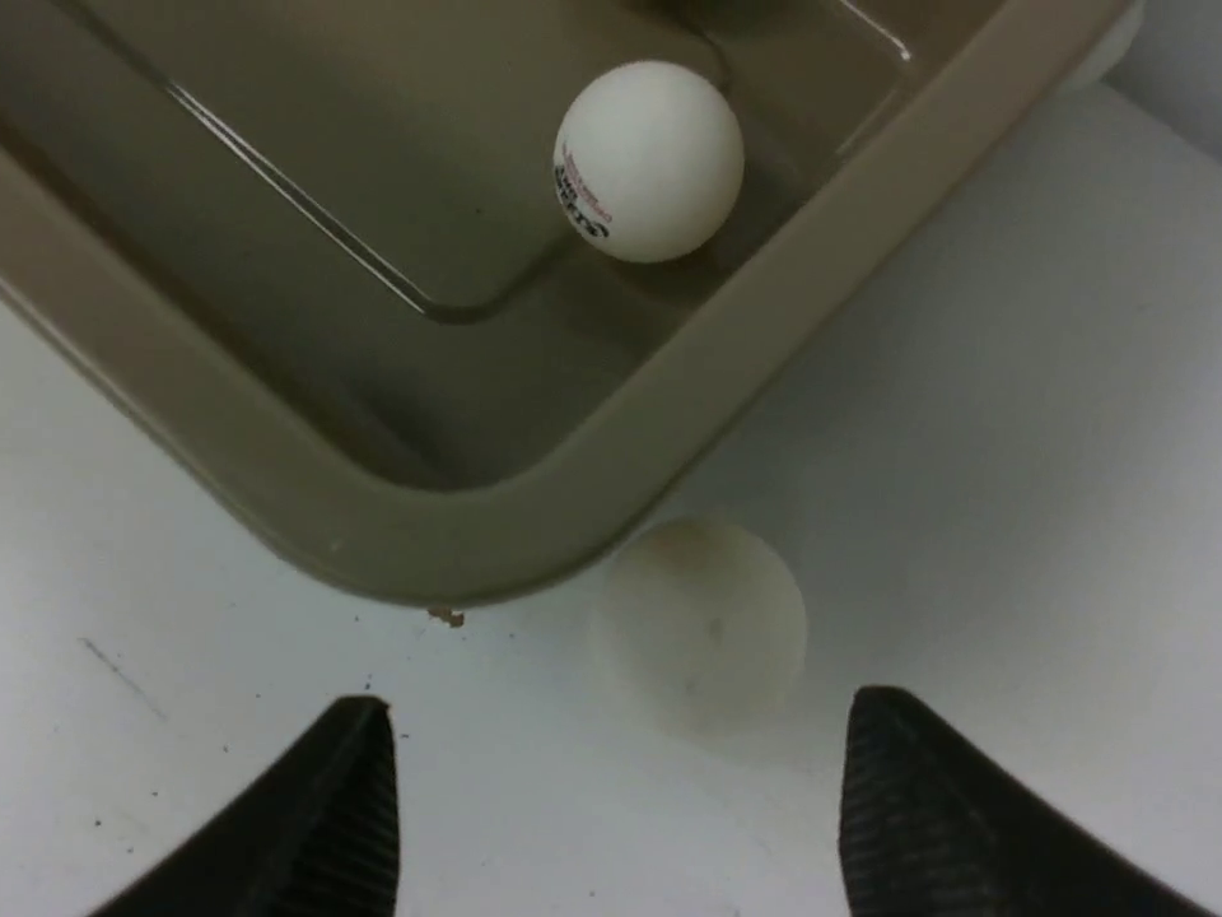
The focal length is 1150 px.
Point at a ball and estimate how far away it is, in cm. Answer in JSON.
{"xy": [700, 624], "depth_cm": 20.1}
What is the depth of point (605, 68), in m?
0.281
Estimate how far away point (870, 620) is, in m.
0.240
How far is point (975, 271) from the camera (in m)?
0.272
